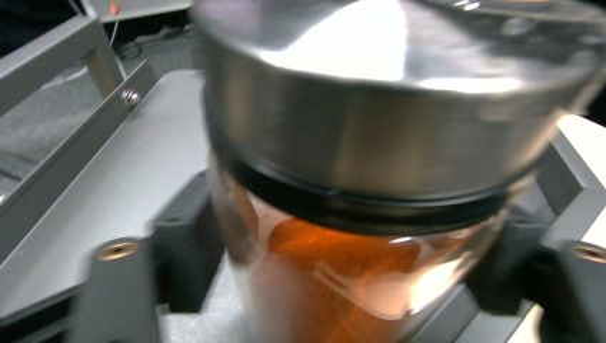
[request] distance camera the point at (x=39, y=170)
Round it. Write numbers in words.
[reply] fifteen centimetres
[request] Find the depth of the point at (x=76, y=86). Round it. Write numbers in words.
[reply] one hundred fifty-nine centimetres
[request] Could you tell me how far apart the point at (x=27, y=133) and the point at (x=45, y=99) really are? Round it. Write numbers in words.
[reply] twenty-seven centimetres
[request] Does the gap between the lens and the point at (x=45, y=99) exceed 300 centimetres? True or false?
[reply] false
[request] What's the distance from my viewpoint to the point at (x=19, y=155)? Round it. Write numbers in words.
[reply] one hundred twenty-two centimetres
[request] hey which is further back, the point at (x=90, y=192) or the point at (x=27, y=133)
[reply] the point at (x=27, y=133)
